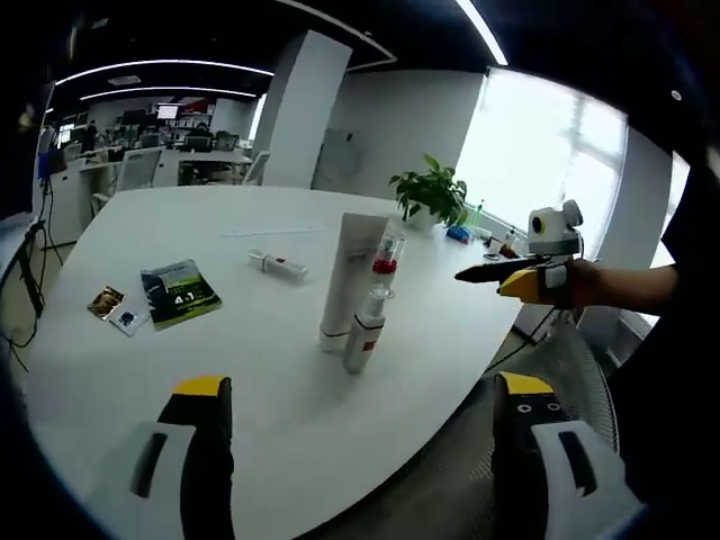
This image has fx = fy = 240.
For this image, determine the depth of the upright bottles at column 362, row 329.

25.2 cm

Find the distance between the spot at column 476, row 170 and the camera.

222.5 cm

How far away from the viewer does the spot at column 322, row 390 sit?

25.1 cm

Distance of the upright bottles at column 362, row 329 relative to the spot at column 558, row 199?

245.5 cm

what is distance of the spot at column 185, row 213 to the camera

55.6 cm

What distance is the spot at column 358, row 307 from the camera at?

28.7 cm

